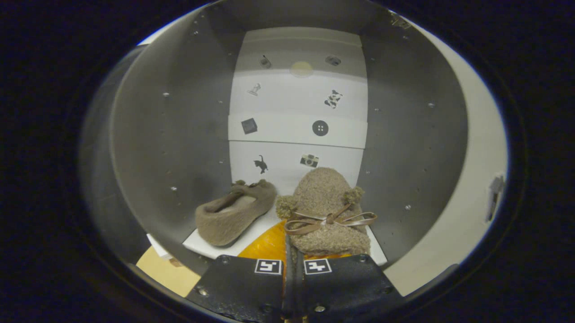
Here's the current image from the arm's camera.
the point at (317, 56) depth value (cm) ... 27
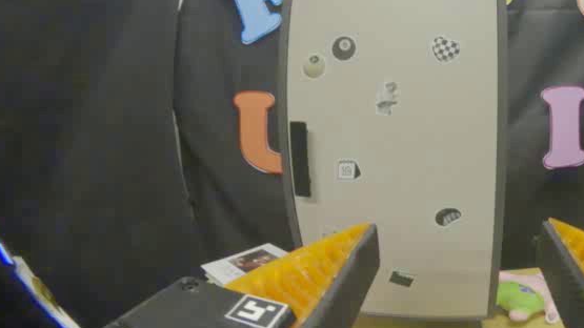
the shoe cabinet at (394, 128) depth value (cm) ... 52
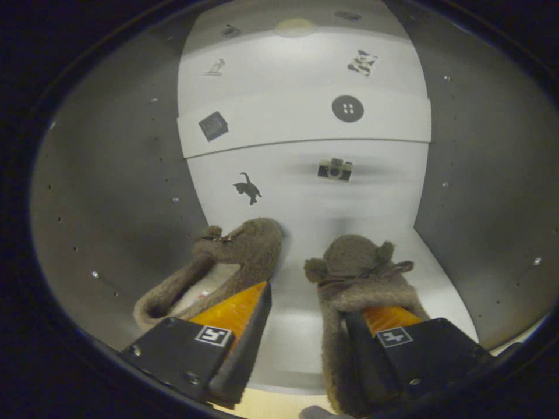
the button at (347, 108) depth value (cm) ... 18
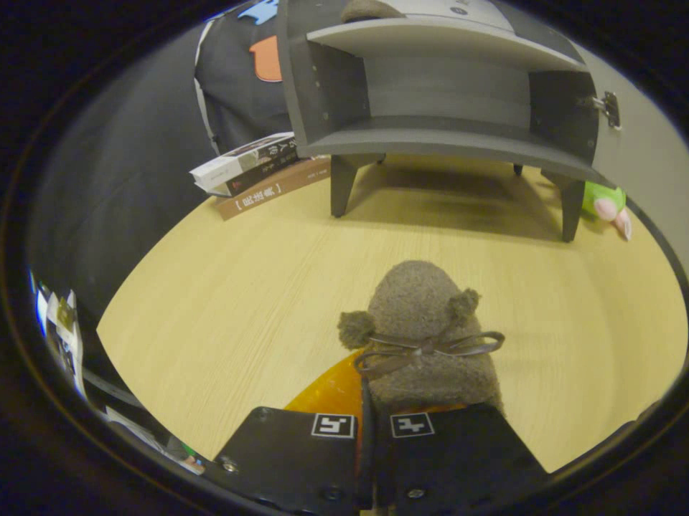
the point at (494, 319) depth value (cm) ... 17
